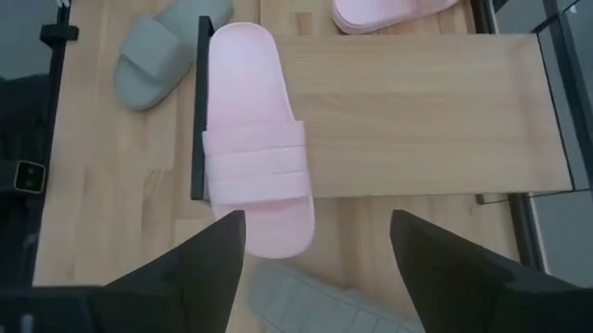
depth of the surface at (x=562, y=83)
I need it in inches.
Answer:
about 14.2 in
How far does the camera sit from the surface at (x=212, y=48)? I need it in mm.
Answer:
about 315 mm
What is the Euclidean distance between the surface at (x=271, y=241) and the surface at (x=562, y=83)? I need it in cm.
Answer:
about 39.9 cm
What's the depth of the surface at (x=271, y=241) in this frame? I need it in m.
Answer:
about 0.274 m
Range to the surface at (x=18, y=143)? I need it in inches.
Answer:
about 17.3 in
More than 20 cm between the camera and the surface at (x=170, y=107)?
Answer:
yes
